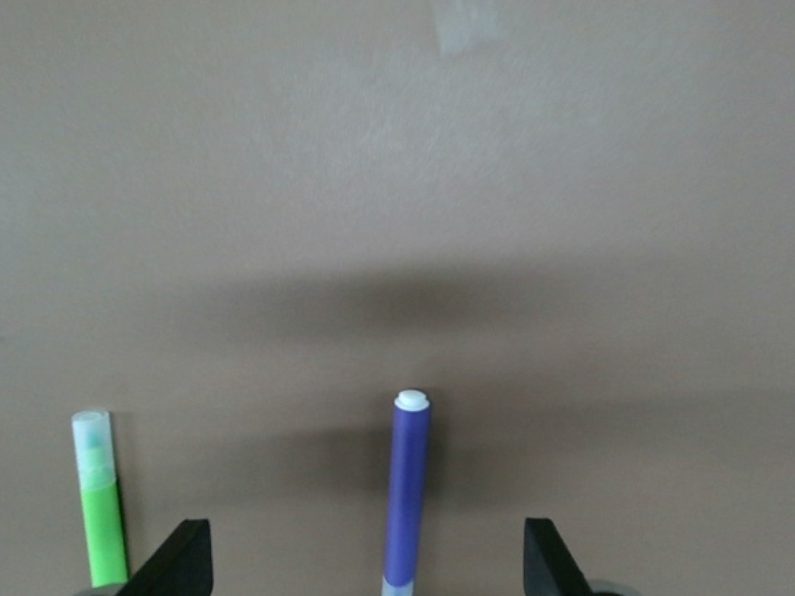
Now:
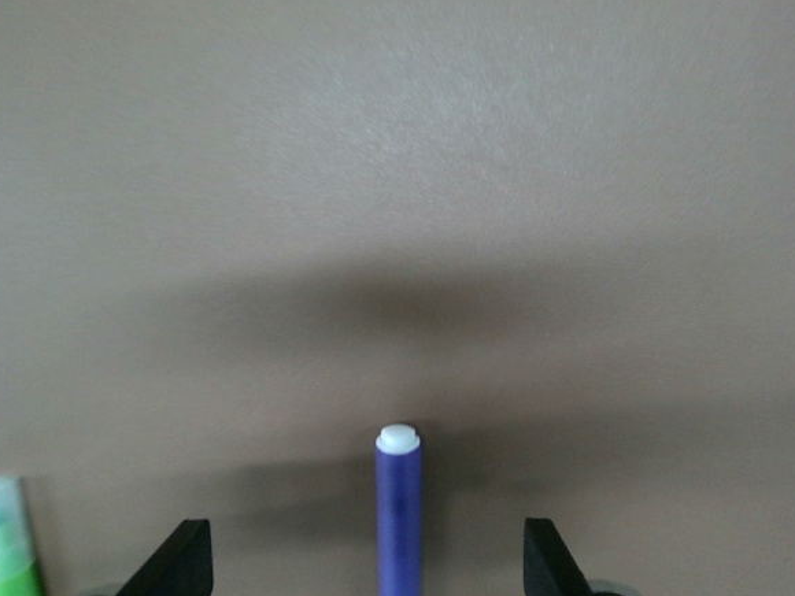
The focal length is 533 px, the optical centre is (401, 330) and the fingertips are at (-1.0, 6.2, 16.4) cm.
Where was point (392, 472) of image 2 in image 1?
[405, 429]
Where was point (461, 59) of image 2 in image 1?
[482, 115]
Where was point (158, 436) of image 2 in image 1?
[218, 390]
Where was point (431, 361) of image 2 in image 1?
[441, 341]
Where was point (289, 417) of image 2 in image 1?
[325, 378]
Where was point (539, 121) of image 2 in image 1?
[538, 164]
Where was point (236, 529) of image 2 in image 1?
[273, 467]
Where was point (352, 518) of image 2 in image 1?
[371, 456]
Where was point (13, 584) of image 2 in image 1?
[101, 494]
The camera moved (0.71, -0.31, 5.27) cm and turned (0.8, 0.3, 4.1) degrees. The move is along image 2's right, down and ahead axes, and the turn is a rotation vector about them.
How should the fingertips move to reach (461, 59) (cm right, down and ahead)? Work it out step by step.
Same point in image 1: (482, 115)
Lens distortion: small
With the camera's turn undone = (482, 115) rotated by (-0.8, -0.3, -4.1) degrees = (463, 119)
Disparity in y = 119 - 59 = 60 px
Pixels from centre = 119 - 330 = -211 px
Depth = (focal length · move down - pixels from centre · move ahead) / disparity = (533 · (-0.31) - (-211) · 5.27) / 60 = (-165.23 - (-1111.97)) / 60 = 946.74 / 60 = 15.8 cm
Right of the camera = (x - centre x) · depth / focal length = (461 - 401) · 15.8 / 533 = 1.8 cm
Down from the camera = (y - centre y) · depth / focal length = (59 - 330) · 15.8 / 533 = -8.0 cm
From the fingertips = (right, down, depth) - fingertips = (1.8, -8.0, 15.8) - (-1.0, 6.2, 16.4) = (2.8, -14.2, -0.6) cm
Would closing now pinch that exact spot? no
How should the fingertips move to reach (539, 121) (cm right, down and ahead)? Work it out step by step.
Same point in image 1: (538, 164)
Lens distortion: small
With the camera's turn undone = (538, 164) rotated by (-0.8, -0.3, -4.1) degrees = (523, 163)
Disparity in y = 163 - 121 = 42 px
Pixels from centre = 163 - 330 = -167 px
Depth = (focal length · move down - pixels from centre · move ahead) / disparity = (533 · (-0.31) - (-167) · 5.27) / 42 = (-165.23 - (-880.09)) / 42 = 714.86 / 42 = 17.0 cm
Right of the camera = (x - centre x) · depth / focal length = (539 - 401) · 17.0 / 533 = 4.4 cm
Down from the camera = (y - centre y) · depth / focal length = (121 - 330) · 17.0 / 533 = -6.7 cm
From the fingertips = (right, down, depth) - fingertips = (4.4, -6.7, 17.0) - (-1.0, 6.2, 16.4) = (5.4, -12.9, 0.6) cm
Would closing now pinch that exact spot? no
